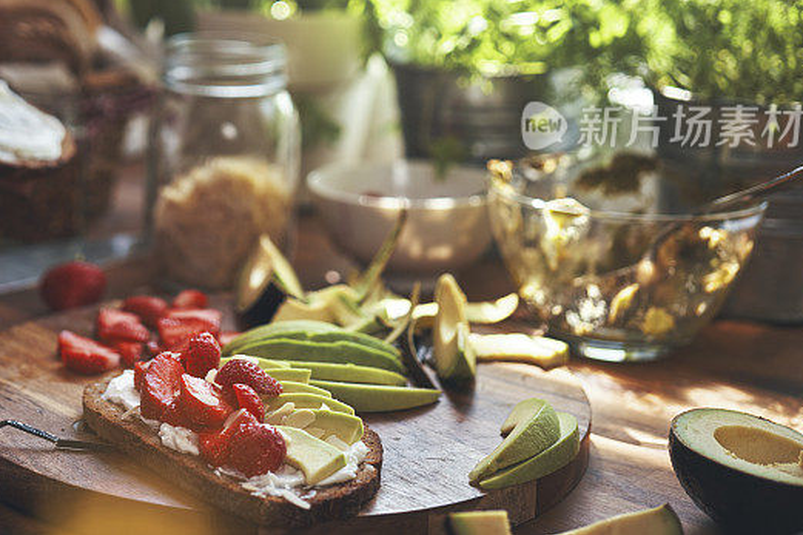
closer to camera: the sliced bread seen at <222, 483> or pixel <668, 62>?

the sliced bread seen at <222, 483>

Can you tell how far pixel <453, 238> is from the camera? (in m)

1.180 meters

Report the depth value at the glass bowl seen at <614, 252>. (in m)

1.058 meters

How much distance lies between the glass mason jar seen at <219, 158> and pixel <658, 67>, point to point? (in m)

0.298 meters

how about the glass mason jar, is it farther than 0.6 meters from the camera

yes

